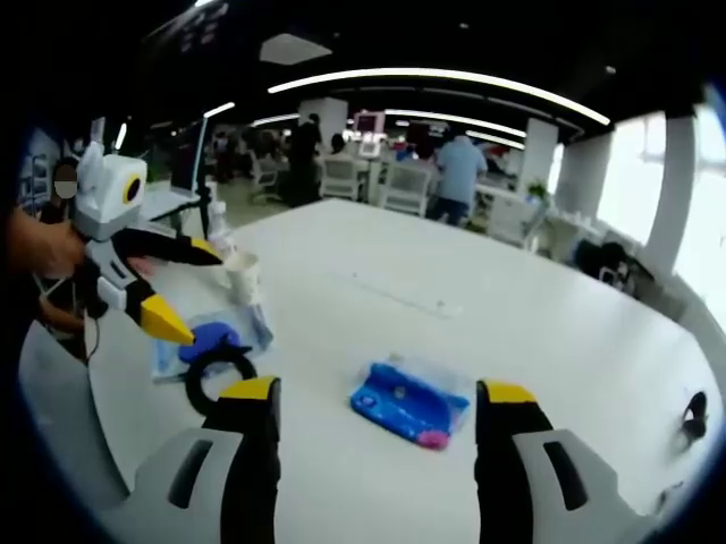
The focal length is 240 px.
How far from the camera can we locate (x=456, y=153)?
7.261ft

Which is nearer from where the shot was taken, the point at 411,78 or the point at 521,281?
the point at 521,281

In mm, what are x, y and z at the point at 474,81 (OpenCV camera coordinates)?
(1898, -3675, 3107)

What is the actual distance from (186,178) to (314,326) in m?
0.644

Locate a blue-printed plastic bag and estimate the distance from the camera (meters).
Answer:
[210, 338], 0.305 meters

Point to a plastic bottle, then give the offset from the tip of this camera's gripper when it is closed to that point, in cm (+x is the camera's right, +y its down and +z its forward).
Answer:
(216, 229), offset (-31.7, -14.5, 26.0)

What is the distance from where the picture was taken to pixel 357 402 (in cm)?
26.0

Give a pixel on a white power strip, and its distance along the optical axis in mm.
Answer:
(403, 299), 478 mm

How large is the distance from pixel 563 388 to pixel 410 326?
0.310m

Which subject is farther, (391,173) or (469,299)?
(391,173)

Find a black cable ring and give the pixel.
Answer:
(218, 376)

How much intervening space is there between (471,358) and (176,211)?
805 millimetres

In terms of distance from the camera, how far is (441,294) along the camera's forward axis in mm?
509

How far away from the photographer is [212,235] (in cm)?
38.9

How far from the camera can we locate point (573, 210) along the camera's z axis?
3478 mm

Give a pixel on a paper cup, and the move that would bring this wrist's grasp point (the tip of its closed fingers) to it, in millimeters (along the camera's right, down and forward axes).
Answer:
(242, 275), offset (-236, -55, 240)

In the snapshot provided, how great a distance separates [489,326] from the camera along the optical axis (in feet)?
1.386

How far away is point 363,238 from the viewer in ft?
2.413

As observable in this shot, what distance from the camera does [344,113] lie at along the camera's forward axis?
15.861 feet

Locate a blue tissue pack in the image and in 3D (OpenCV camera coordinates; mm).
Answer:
(410, 399), at (45, 153, 267)

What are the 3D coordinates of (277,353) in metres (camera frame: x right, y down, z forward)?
(-0.144, 0.115, 0.325)

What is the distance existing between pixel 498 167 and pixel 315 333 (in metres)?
5.839

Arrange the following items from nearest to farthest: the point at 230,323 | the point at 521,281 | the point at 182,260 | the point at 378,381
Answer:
the point at 182,260 < the point at 378,381 < the point at 230,323 < the point at 521,281
